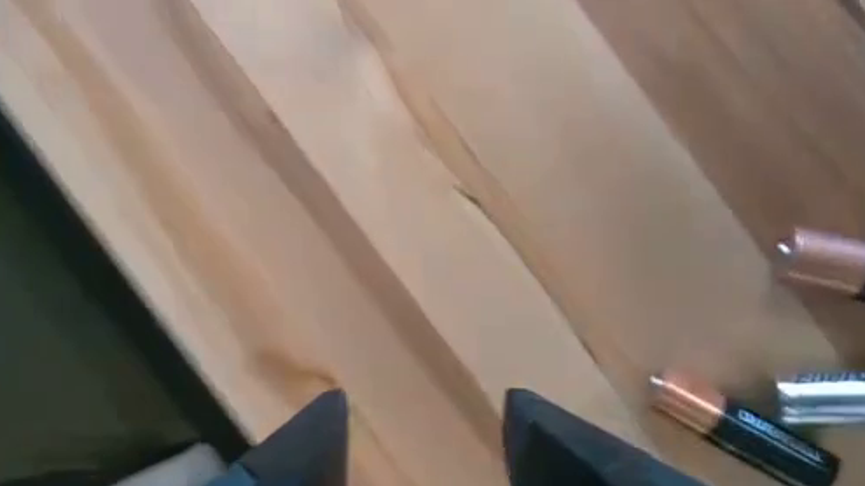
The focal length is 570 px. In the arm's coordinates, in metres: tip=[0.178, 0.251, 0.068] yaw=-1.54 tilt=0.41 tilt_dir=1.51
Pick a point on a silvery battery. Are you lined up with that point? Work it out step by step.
Silvery battery: pixel (841, 399)
Spot straight below the gripper: (510, 301)
Offset right in the picture ≈ 0.087 m
Offset up in the picture ≈ -0.014 m
Picture right, in the arm's axes = (cos(yaw), sin(yaw)) = (cos(-1.54), sin(-1.54)) = (0.031, -1.000)
Picture up, in the arm's axes = (-sin(yaw), cos(yaw)) = (1.000, 0.031)
Move = offset right × picture right + offset up × picture up = 0.087 × (0.031, -1.000) + (-0.014) × (1.000, 0.031) = (-0.011, -0.087) m
Goal = tip + move = (0.178, 0.251) + (-0.011, -0.087) = (0.167, 0.164) m
Length of the move = √((-0.011)² + (-0.087)²) = 0.088 m
Lined up (within 0.02 m)? 0.088 ≥ 0.02, so no
